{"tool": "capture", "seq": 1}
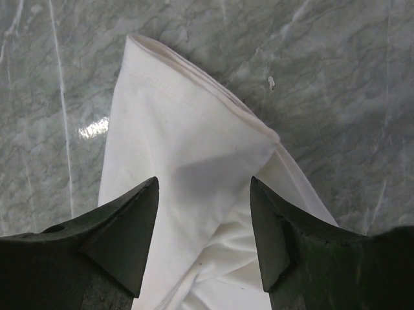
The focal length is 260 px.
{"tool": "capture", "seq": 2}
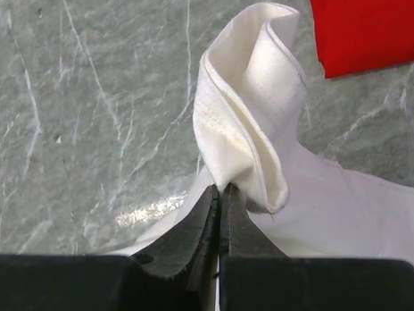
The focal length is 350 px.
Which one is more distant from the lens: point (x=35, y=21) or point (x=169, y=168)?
Point (x=35, y=21).
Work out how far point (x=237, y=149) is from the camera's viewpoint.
0.144m.
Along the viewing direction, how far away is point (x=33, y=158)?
0.506m.
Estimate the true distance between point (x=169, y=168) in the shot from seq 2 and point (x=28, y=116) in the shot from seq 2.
0.240m.
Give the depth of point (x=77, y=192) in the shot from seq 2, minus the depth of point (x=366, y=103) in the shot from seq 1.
0.313m.
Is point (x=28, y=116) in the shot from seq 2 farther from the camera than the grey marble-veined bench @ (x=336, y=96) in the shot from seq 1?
Yes.
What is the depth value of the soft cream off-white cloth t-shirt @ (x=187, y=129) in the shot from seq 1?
0.171m.
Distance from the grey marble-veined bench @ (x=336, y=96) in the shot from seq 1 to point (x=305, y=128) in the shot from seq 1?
0.027m.
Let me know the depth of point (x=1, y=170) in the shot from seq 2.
0.525m.
